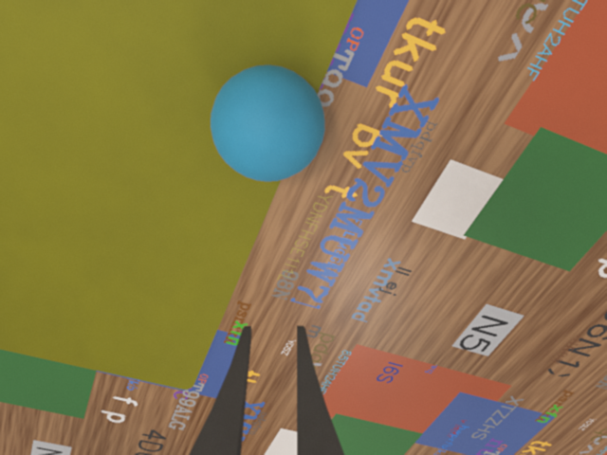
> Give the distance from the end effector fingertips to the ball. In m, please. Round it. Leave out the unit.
0.11
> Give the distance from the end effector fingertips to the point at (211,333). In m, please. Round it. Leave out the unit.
0.24
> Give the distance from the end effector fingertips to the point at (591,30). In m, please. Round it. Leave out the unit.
0.23
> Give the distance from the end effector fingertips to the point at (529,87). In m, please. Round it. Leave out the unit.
0.21
